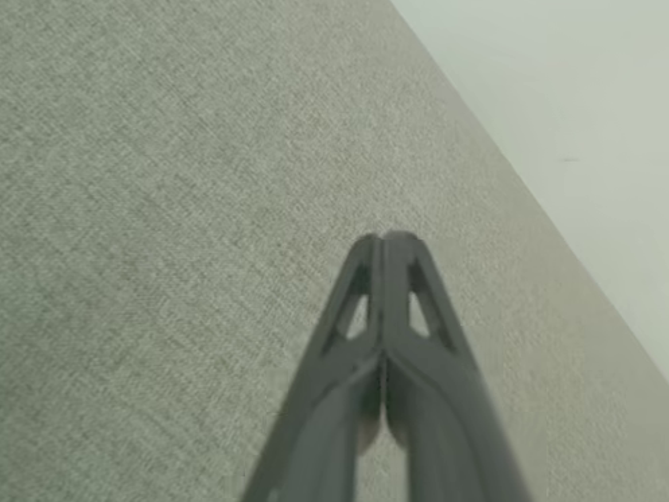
From the camera, how far is point (67,92)? (Unit: millimeters)
=> about 217 millimeters
From the camera, how far is point (42,473)? (Unit: millimeters)
=> about 164 millimeters
From the camera, how far is point (38,494)? (Unit: millimeters)
=> about 161 millimeters
